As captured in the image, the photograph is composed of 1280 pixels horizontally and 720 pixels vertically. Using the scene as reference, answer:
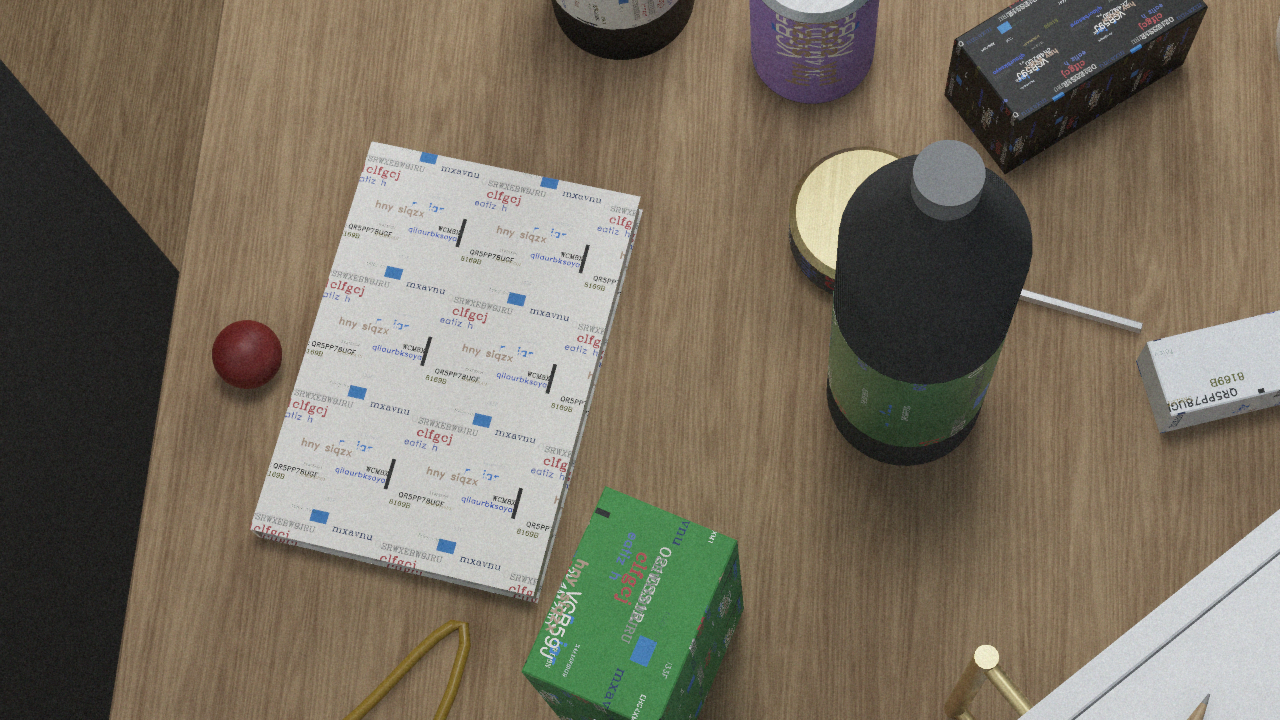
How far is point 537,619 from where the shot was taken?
1.07m

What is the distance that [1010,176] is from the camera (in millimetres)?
1136

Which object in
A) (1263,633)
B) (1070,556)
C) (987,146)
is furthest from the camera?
(987,146)

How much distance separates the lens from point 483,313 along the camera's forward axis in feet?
3.64

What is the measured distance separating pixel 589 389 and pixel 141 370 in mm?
894

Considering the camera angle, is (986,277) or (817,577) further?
(817,577)

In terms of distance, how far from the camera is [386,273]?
3.682ft

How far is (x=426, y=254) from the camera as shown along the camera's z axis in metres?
1.12

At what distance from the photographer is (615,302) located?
3.701 ft

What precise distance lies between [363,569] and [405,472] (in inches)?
2.38

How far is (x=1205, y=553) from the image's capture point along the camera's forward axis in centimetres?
106.0

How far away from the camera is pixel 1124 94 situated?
113.5cm

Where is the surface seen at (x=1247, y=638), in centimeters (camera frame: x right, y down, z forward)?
(26.3, 12.1, 83.7)

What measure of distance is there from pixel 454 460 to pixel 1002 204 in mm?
374

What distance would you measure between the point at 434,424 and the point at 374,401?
0.04 meters

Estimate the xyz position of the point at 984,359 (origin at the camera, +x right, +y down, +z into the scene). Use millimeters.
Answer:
(166, 0, 934)

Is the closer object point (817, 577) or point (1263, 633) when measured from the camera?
point (1263, 633)
